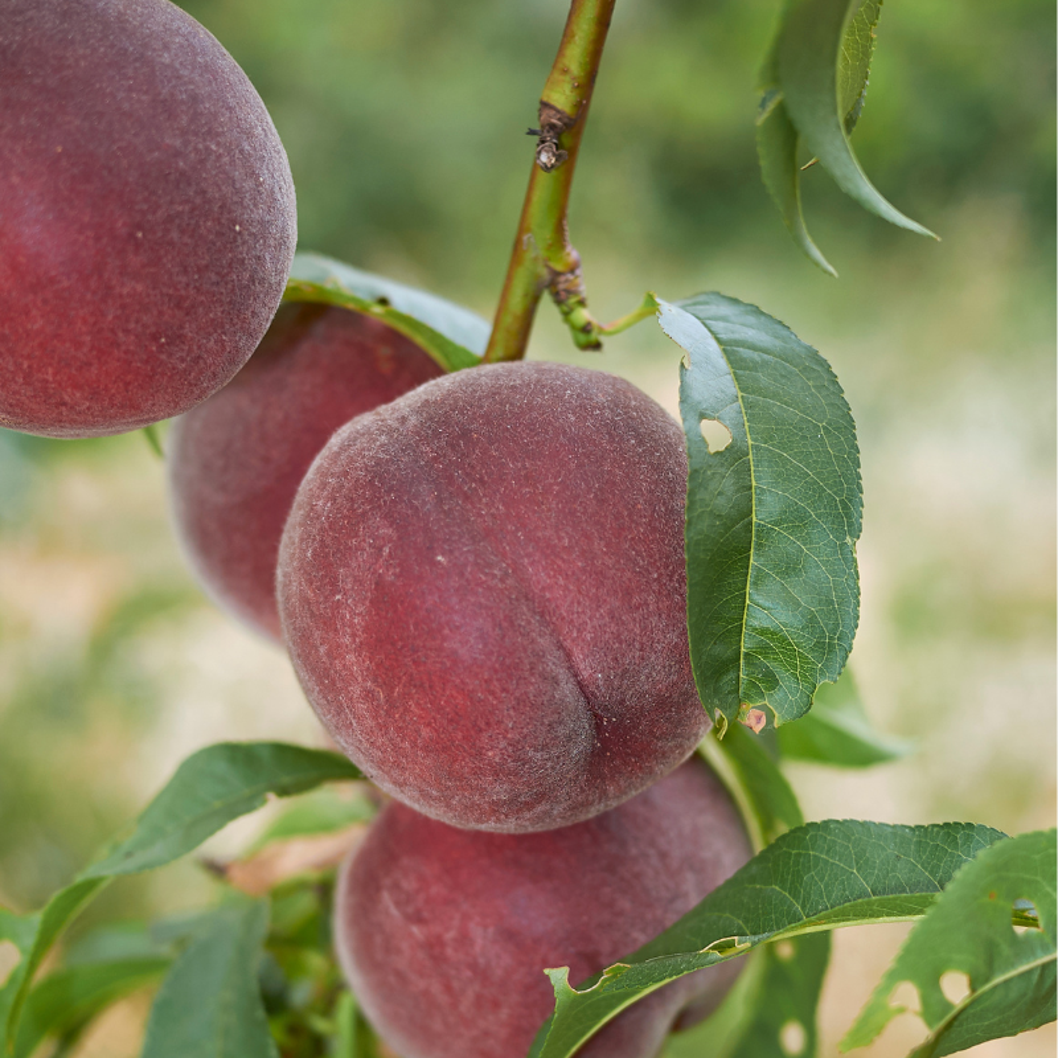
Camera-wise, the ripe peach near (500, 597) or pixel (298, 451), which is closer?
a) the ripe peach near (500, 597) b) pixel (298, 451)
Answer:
a) the ripe peach near (500, 597)
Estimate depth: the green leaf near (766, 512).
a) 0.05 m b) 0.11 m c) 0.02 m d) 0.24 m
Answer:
d) 0.24 m
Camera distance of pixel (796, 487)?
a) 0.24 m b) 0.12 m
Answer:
a) 0.24 m
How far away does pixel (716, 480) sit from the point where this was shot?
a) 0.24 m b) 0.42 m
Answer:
a) 0.24 m
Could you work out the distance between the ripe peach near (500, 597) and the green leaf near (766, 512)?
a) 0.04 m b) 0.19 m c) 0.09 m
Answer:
a) 0.04 m
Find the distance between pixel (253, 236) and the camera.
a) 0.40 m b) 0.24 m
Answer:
b) 0.24 m
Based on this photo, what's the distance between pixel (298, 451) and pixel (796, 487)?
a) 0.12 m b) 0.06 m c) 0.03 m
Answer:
a) 0.12 m
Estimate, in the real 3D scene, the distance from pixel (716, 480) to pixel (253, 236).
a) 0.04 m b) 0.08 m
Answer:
b) 0.08 m
